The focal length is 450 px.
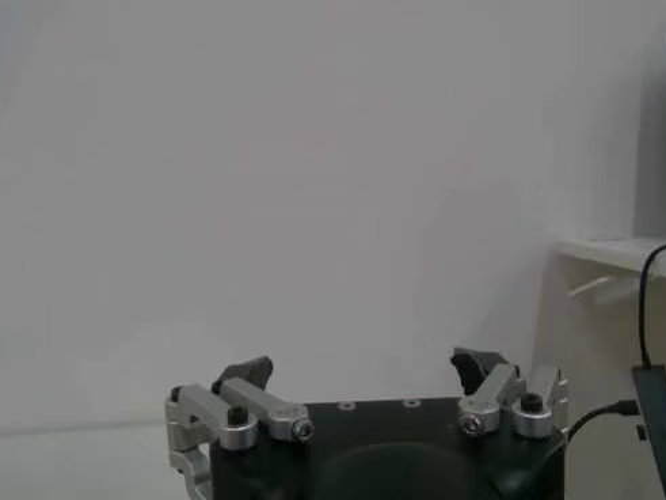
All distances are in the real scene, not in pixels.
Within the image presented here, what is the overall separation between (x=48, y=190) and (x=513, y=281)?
61.0 cm

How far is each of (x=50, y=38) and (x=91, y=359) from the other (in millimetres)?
387

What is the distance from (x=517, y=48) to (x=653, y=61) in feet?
0.652

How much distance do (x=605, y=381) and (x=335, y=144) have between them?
0.473 metres

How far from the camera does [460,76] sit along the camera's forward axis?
0.580 metres

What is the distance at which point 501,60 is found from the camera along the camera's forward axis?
0.583 m

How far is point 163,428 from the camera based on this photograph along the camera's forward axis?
1.844ft

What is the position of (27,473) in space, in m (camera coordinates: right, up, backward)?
(-0.326, -0.238, -0.473)

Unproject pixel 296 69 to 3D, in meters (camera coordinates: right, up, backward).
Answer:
(-0.045, 0.223, -0.559)

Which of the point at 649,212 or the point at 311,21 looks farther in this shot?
the point at 649,212

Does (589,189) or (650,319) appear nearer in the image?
(650,319)

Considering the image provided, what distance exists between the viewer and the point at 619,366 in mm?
570

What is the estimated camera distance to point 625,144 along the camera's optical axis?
611 millimetres

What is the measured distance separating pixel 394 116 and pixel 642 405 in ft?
1.366

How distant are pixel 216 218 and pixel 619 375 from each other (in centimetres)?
56.0

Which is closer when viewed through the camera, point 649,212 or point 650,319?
point 650,319

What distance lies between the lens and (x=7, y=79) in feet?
1.720

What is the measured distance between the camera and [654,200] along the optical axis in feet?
2.045

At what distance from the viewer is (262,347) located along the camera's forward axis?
0.590 metres

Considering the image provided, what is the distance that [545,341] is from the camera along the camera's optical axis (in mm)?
625

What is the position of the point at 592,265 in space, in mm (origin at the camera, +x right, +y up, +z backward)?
(341, -21, -579)
